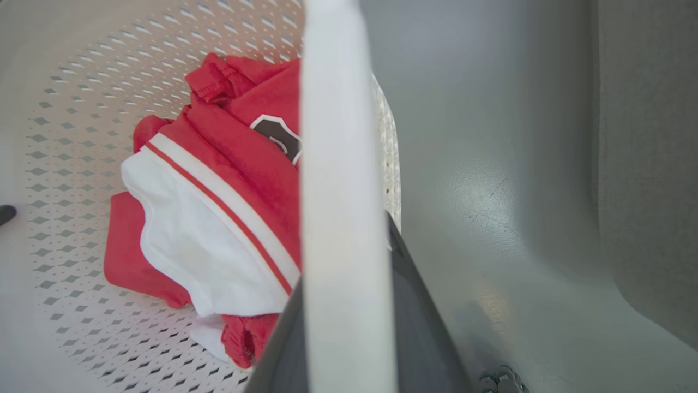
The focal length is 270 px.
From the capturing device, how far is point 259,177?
0.150 m
